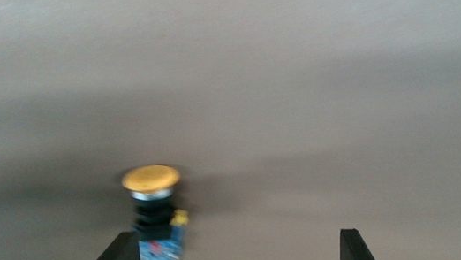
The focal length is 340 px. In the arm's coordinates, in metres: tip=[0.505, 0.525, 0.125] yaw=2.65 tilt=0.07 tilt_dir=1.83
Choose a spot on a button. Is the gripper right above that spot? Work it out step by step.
Button: pixel (152, 214)
Where the gripper would land: (240, 154)
Error right in the image: about -0.073 m
Error up in the image: about -0.042 m
Image right, in the arm's axes = (cos(yaw), sin(yaw)) = (cos(2.65), sin(2.65)) = (-0.882, 0.472)
Image up, in the arm's axes = (-sin(yaw), cos(yaw)) = (-0.472, -0.882)
Move = error right * image right + error up * image up = -0.073 * (-0.882, 0.472) + (-0.042) * (-0.472, -0.882) = (0.084, 0.003) m
New position = tip + move = (0.505, 0.525) + (0.084, 0.003) = (0.589, 0.528) m
Length of the move = sqrt(0.084^2 + 0.003^2) = 0.084 m
Lined up (within 0.02 m)? 0.084 >= 0.02, so no
